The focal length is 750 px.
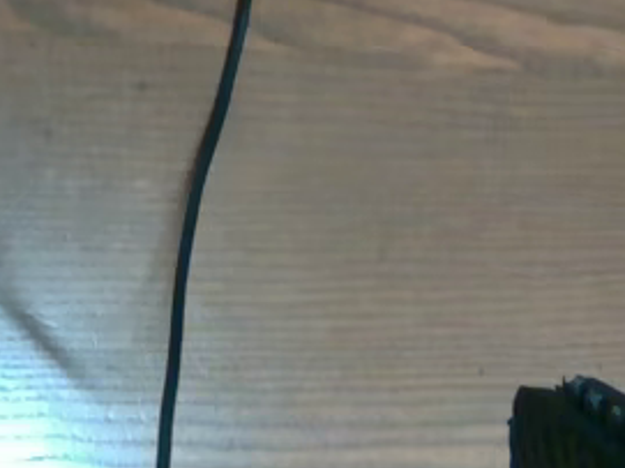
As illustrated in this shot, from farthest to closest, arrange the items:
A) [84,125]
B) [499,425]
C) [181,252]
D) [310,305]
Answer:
[499,425] → [310,305] → [181,252] → [84,125]

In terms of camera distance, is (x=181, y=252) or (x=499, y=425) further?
(x=499, y=425)

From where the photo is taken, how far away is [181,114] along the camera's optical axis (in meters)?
0.274

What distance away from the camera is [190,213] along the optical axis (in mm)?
280

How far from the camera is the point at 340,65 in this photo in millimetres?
296

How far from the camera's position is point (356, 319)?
31.3 centimetres

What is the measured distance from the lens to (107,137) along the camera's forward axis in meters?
0.264

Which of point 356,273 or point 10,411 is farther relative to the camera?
point 356,273

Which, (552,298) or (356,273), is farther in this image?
(552,298)

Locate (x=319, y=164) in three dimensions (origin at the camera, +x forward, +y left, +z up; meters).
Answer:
(0.298, -0.002, 0.027)

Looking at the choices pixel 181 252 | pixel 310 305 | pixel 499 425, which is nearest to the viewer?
pixel 181 252

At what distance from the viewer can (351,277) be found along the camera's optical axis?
310 millimetres

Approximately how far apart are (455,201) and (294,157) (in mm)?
74

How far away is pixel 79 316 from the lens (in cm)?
26.8

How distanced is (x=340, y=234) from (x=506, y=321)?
0.286ft

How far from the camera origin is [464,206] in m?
0.326

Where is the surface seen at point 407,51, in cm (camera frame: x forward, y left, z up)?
(30.7, -3.7, 7.4)

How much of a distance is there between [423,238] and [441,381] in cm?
6.1

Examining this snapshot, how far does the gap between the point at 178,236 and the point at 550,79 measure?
6.84 inches

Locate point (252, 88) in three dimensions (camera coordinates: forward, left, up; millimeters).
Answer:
(283, 23, 55)

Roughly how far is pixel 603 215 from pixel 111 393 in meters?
0.225

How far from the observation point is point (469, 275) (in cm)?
33.1

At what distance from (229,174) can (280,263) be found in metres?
0.041
